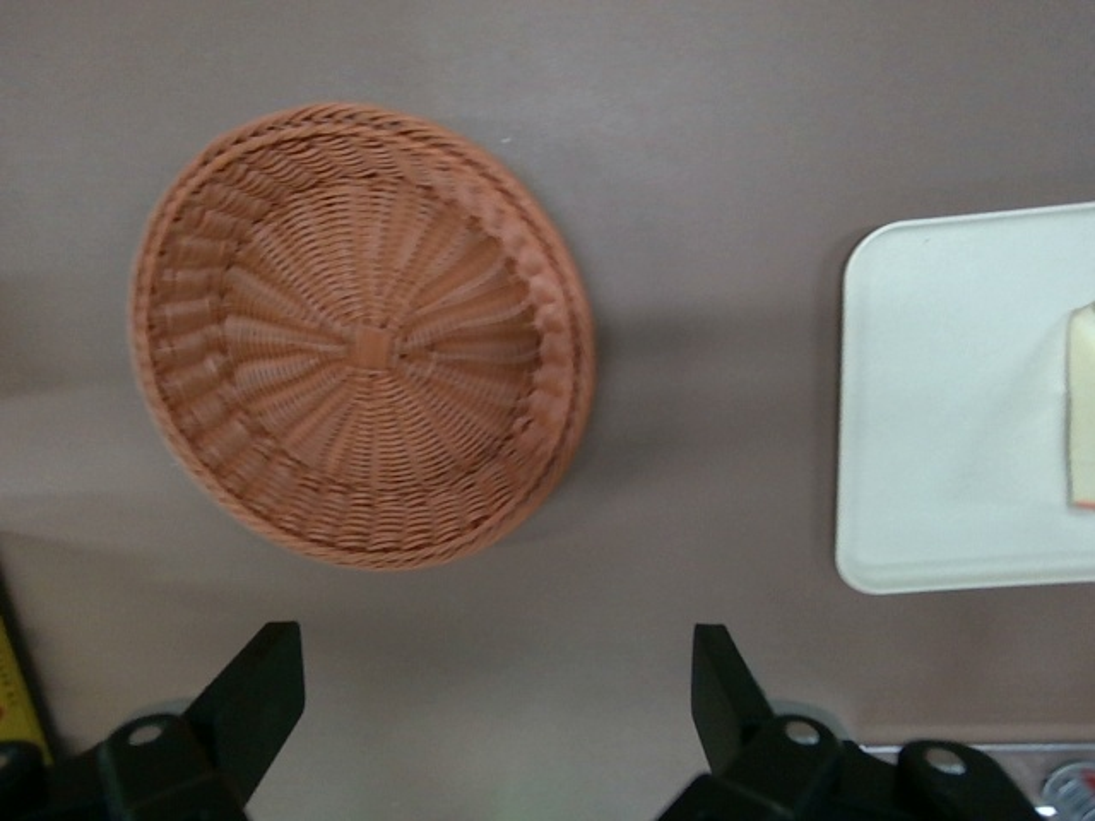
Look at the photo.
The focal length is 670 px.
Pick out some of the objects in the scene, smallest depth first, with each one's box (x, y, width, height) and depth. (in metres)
- brown wicker basket: [132, 104, 462, 466]; 0.450 m
- white plastic tray: [837, 204, 258, 390]; 0.467 m

